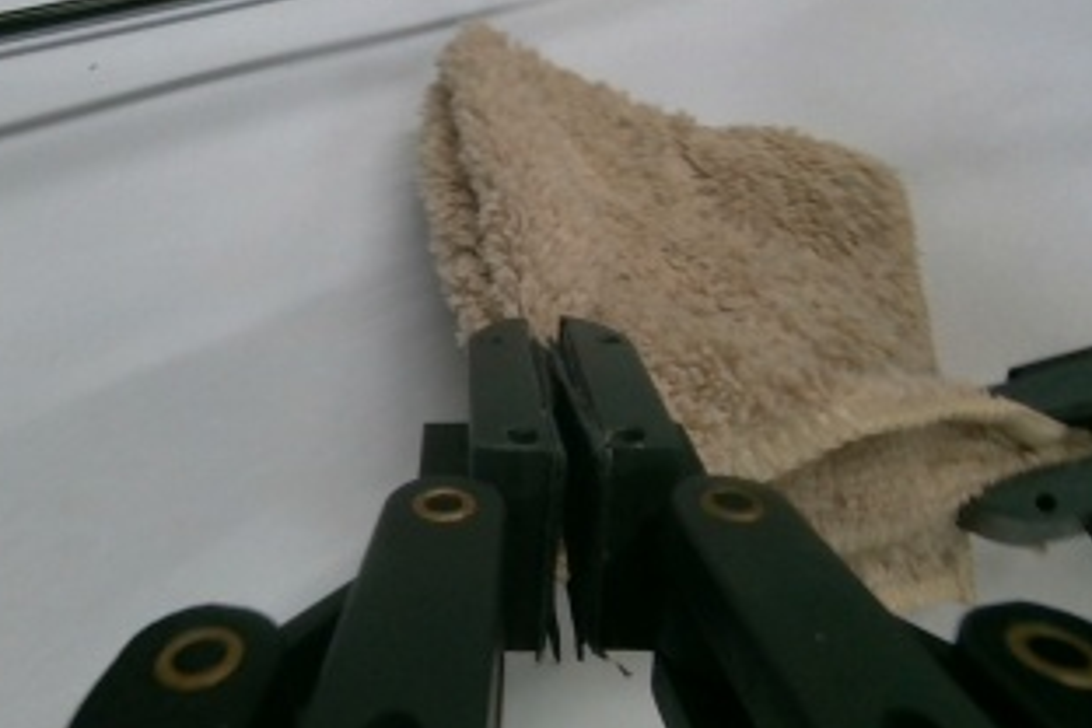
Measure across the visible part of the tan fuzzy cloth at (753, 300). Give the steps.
Physical span ≈ 14.4 cm
Opposite edges: (430, 95), (1017, 469)
Span in the image = √((1017 − 430)² + (469 − 95)²) = 696 px
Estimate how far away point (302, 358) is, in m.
0.149
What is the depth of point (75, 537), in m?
0.122
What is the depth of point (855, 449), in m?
0.137
